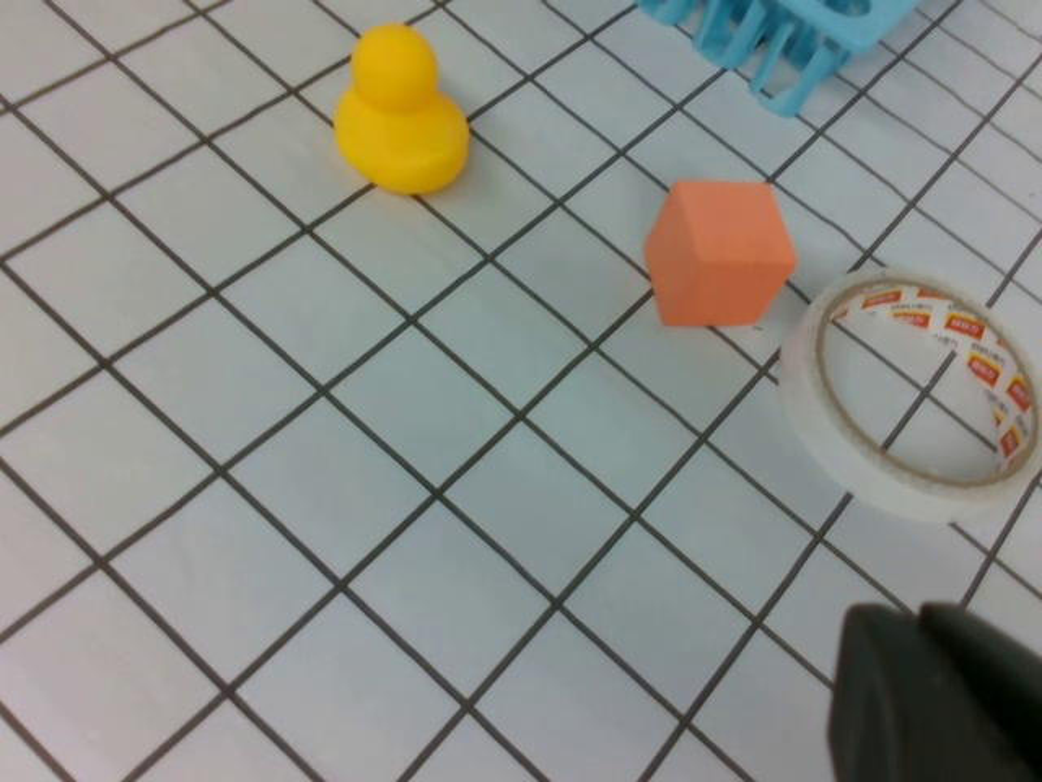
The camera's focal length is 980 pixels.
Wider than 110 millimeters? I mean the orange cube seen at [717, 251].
no
